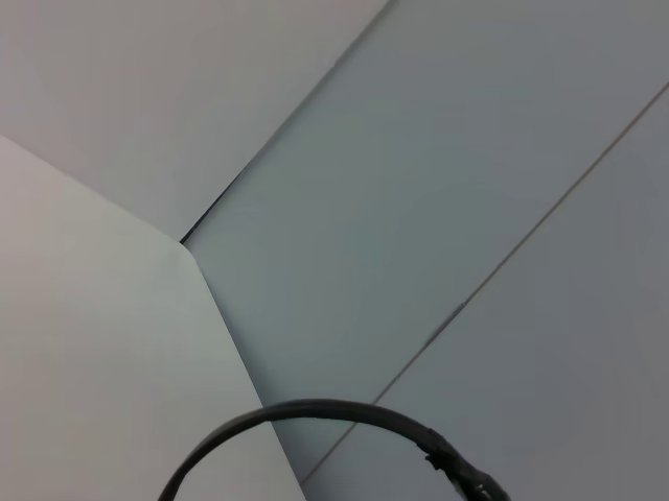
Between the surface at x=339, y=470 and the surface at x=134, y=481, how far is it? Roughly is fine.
20 cm

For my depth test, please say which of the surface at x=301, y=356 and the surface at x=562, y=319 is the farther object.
The surface at x=301, y=356

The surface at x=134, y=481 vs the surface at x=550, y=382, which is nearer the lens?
The surface at x=134, y=481

